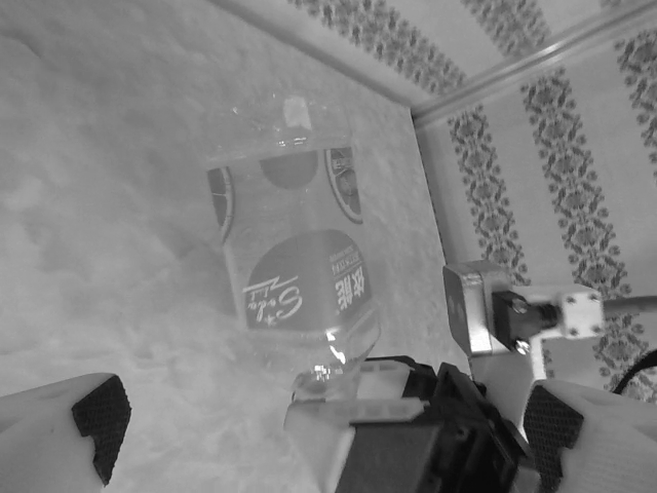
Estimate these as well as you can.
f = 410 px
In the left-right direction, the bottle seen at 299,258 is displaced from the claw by 1.0 cm left.
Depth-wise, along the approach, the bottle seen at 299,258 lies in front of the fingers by 7.1 cm.
